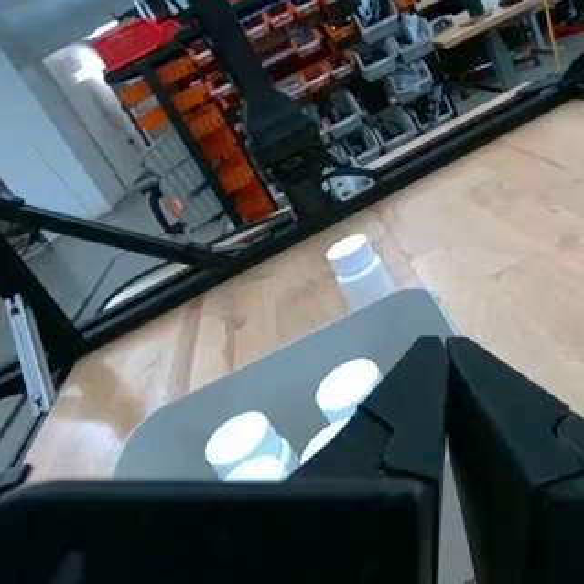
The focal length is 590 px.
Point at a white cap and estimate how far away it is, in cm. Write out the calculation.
Location: (348, 255)
Endpoints: (332, 265), (371, 245)
Span in pixels = sqrt((371 - 332)^2 + (265 - 245)^2) = 44 px
Actual span ≈ 3.5 cm
Depth = focal length * actual span / span in pixels = 590 * 3.5 / 44 = 46.9 cm
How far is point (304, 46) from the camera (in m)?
2.43
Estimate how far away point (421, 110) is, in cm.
265.4
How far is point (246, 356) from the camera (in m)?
0.55
